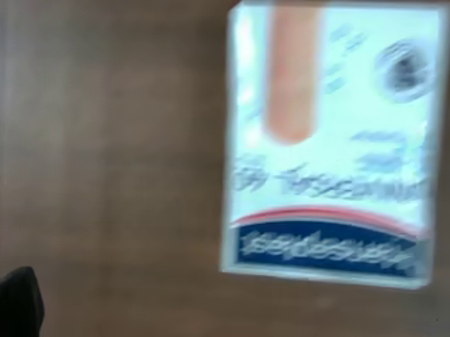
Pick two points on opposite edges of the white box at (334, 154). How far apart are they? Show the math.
Actual size ≈ 10.8 cm
Edge pixels: (329, 281), (342, 1)
Size in pixels = √((342 - 329)² + (281 - 1)²) = 280 px
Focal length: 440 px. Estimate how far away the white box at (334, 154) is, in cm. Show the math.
Depth = focal length × actual size / size in pixels = 440 × 10.8 / 280 = 17.0 cm
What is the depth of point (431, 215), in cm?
20.1
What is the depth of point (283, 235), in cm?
17.0
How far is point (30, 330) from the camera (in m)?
0.089
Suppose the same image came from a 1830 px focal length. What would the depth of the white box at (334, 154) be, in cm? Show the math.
Depth = focal length × actual size / size in pixels = 1830 × 10.8 / 280 = 70.6 cm
